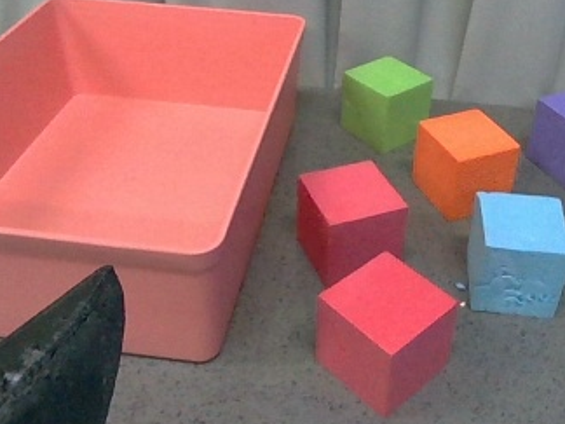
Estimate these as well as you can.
1. If I'm looking through this camera, how far away is pixel (42, 260)?
395 millimeters
2. Can you see whether pixel (384, 88) or pixel (203, 285) is farther from the camera?
pixel (384, 88)
3. I'd like the distance from the camera to pixel (9, 105).
594 millimeters
4. Can you tell if pixel (285, 128) is more than 1000 millimeters away from the camera? (yes/no)
no
5. In terms of distance from the camera, does pixel (466, 419) exceed pixel (414, 210)? (yes/no)
no
6. Let me check the distance from pixel (466, 419) to pixel (285, 128).
286 millimeters
7. How far does pixel (414, 210) sit from pixel (9, 105)?
346 millimeters
